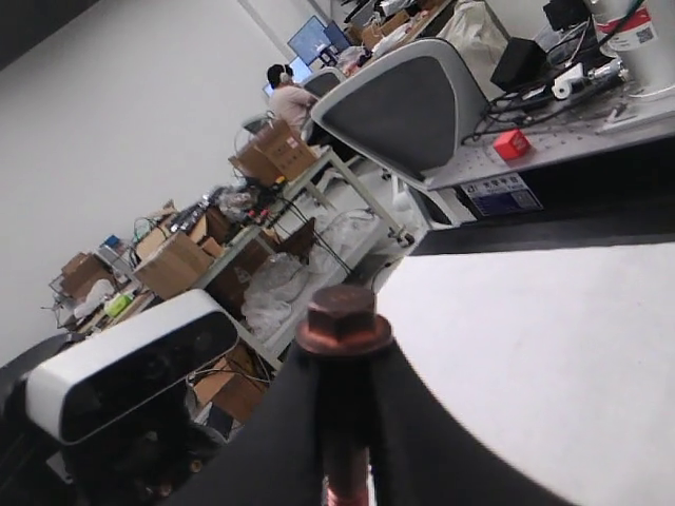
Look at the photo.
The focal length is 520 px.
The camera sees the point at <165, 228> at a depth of 3140 mm.
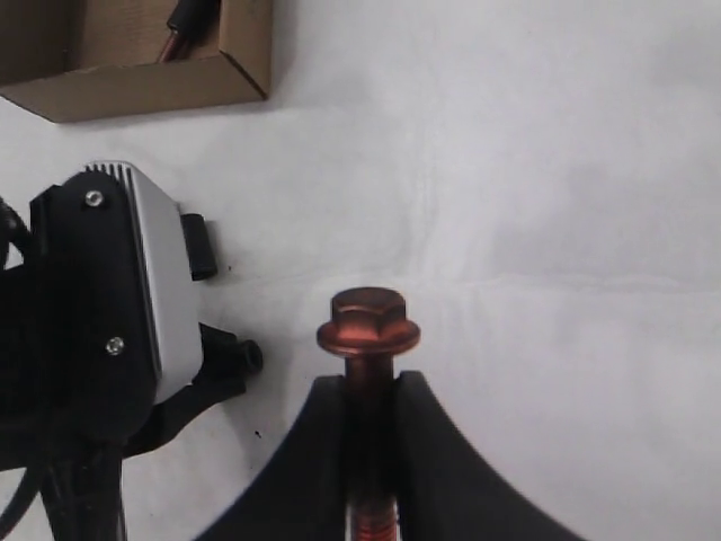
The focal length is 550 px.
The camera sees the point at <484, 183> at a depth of 280 mm.
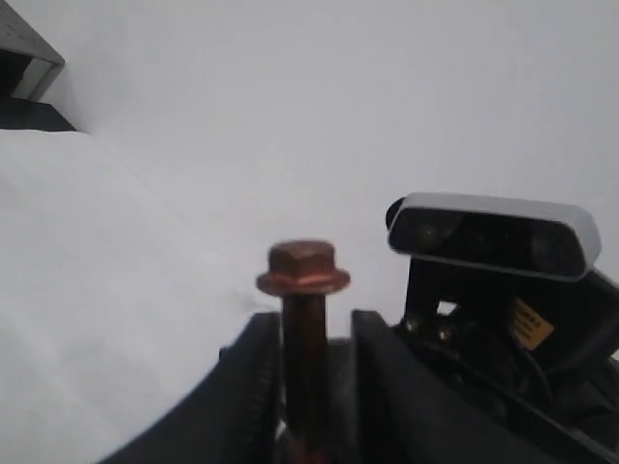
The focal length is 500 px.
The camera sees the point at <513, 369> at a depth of 193 mm.
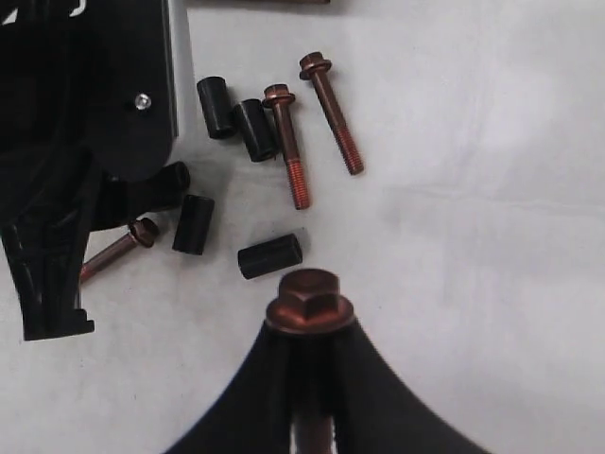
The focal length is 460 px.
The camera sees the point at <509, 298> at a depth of 250 mm.
